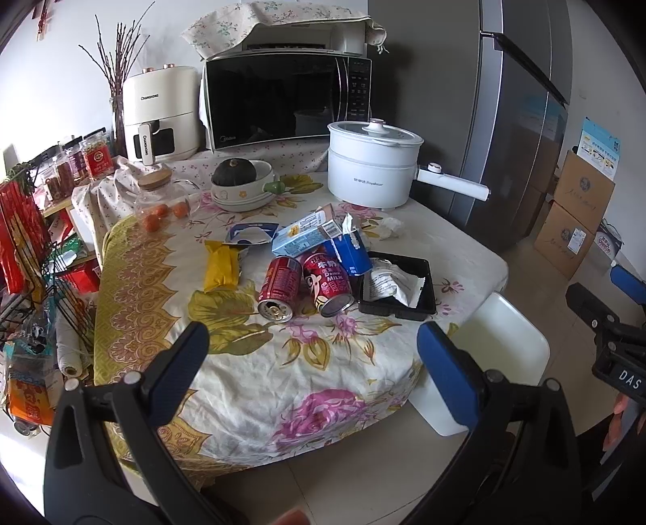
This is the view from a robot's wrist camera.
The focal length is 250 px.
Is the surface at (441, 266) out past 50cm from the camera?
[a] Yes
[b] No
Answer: [b] No
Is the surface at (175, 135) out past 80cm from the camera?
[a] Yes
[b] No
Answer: [b] No
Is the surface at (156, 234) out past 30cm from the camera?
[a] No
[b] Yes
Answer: [b] Yes
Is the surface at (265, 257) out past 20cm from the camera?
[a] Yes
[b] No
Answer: [a] Yes
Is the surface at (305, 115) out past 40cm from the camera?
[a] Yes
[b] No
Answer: [a] Yes
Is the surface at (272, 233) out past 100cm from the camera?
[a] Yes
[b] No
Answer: [b] No
